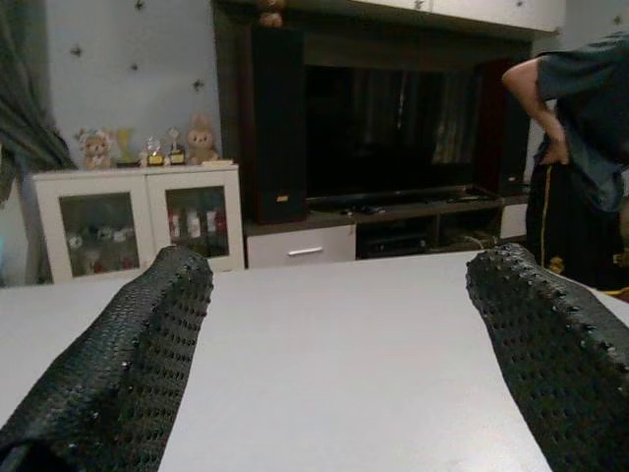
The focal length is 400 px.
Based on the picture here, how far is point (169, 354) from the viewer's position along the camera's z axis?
0.08m

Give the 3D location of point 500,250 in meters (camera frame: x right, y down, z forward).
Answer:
(0.045, 0.004, 0.095)

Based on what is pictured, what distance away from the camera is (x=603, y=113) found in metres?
0.93

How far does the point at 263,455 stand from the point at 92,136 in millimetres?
1429

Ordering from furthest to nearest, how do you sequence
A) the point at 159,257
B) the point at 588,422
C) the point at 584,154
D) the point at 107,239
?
the point at 107,239
the point at 584,154
the point at 159,257
the point at 588,422

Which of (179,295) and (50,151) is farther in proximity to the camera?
(50,151)

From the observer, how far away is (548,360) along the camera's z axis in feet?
0.24

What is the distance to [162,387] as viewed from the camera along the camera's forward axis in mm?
72

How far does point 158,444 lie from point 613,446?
75 millimetres

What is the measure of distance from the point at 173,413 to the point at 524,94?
1.09 meters

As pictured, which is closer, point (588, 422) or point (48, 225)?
point (588, 422)

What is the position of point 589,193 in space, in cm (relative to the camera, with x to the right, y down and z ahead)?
(68.8, -10.2, 98.6)

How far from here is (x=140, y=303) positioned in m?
0.07

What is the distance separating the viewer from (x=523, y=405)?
8.2 cm

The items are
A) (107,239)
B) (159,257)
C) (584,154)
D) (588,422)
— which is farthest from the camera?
(107,239)

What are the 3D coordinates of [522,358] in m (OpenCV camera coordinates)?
(0.043, 0.026, 0.082)

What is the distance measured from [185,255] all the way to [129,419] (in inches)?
1.49

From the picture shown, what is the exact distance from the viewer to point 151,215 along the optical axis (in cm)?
135.6

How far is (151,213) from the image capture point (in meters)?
1.35

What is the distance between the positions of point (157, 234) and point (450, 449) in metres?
1.26

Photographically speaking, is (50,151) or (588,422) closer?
(588,422)

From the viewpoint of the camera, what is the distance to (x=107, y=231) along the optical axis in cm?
132.6

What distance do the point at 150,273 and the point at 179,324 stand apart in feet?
0.04
